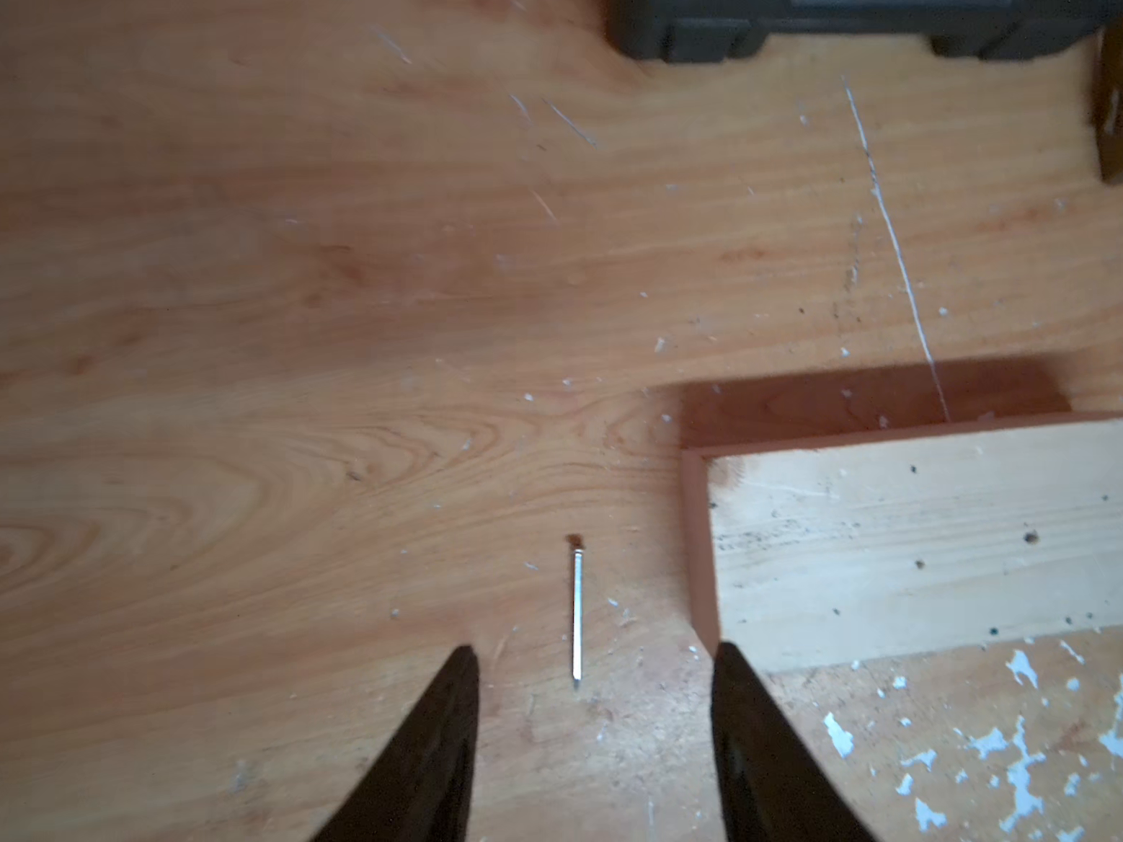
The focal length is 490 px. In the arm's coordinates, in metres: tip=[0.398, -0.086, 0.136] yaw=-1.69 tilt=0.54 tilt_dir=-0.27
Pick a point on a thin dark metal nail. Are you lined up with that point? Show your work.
Thin dark metal nail: at (577, 626)
Where the gripper would land: (569, 534)
Offset right in the image ~ 0.004 m
Offset up in the image ~ -0.037 m
Image right, in the arm's axes = (cos(yaw), sin(yaw)) = (cos(-1.69), sin(-1.69)) = (-0.119, -0.993)
Image up, in the arm's axes = (-sin(yaw), cos(yaw)) = (0.993, -0.119)
Move = offset right * image right + offset up * image up = 0.004 * (-0.119, -0.993) + (-0.037) * (0.993, -0.119) = (-0.037, 0.000) m
Target = tip + move = (0.398, -0.086) + (-0.037, 0.000) = (0.361, -0.086) m
Distance to move = sqrt((-0.037)**2 + 0.000**2) = 0.037 m
Lined up (within 0.02 m)? 0.037 >= 0.02, so no
